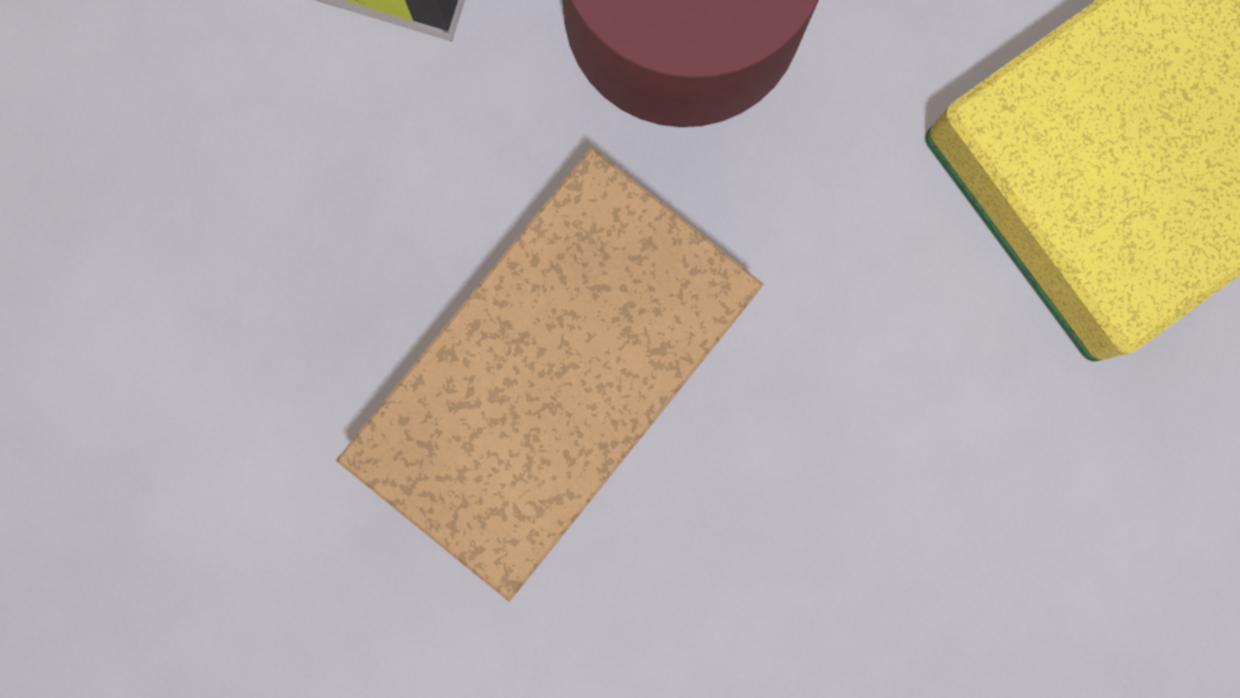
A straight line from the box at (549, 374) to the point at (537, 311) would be 0.6 inches long.
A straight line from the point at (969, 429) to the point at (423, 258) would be 5.6 inches long.
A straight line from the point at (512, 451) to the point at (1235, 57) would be 7.6 inches long.
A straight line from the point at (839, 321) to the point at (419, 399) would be 4.3 inches long.
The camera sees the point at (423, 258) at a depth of 16.6 inches.
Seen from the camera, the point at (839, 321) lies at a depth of 16.5 inches.
